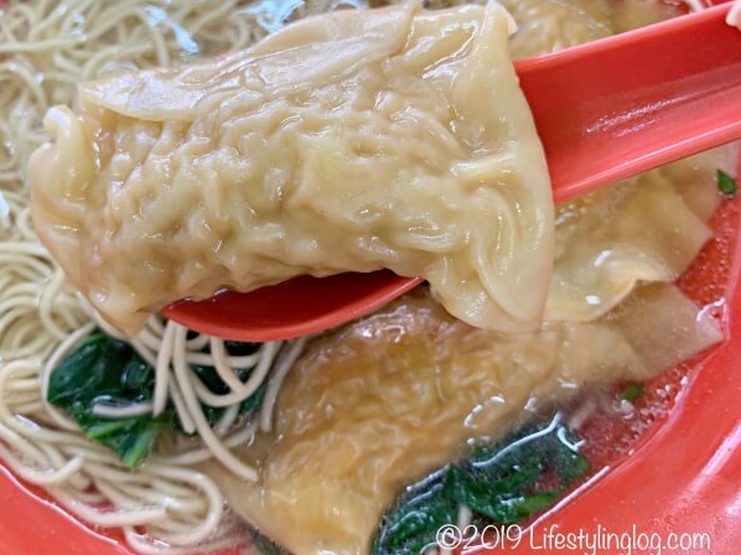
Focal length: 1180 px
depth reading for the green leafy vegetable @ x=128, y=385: 24.9 centimeters
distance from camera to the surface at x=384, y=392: 24.2 centimeters
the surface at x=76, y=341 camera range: 24.8 centimeters
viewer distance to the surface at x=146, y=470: 24.6 centimeters
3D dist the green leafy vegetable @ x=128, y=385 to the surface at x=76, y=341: 1.4 centimeters
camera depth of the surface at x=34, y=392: 24.6 centimeters
